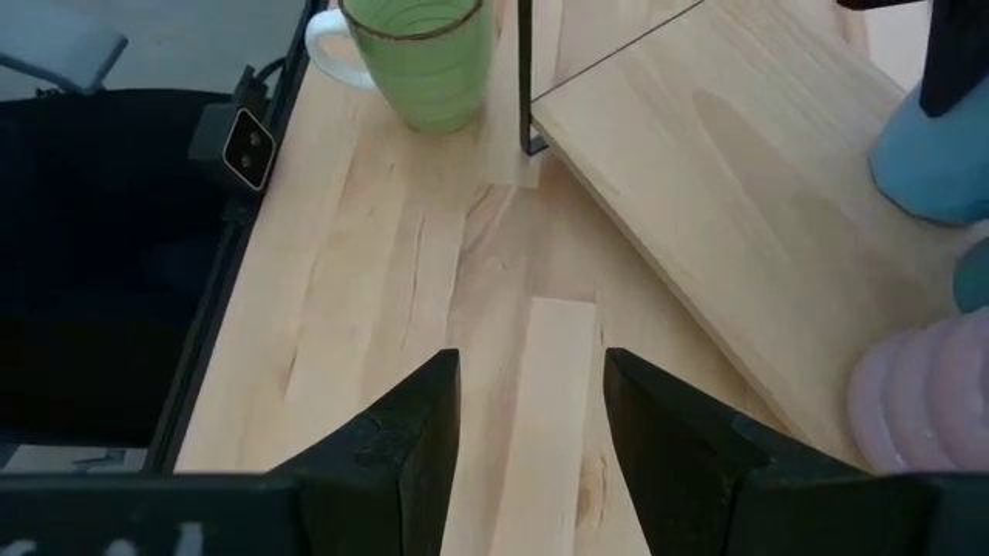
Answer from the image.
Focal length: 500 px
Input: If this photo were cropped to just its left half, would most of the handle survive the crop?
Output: Yes
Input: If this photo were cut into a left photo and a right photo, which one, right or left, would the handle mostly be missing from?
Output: Right
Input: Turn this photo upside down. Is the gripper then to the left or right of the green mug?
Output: Left
